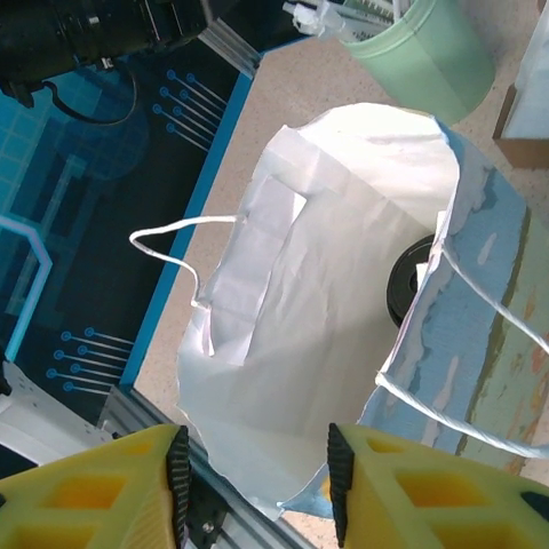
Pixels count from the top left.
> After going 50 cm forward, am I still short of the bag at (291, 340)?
No
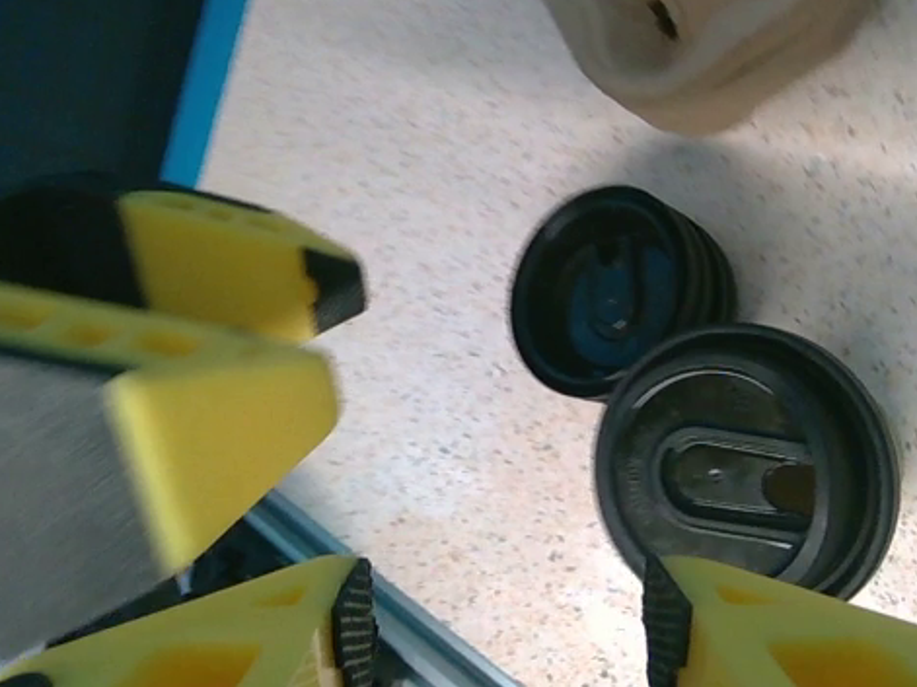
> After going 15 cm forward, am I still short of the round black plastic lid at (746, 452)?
No
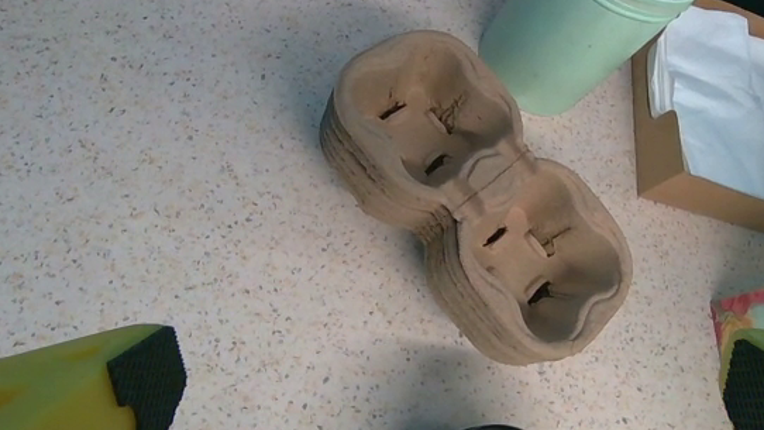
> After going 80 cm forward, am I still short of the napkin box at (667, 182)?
No
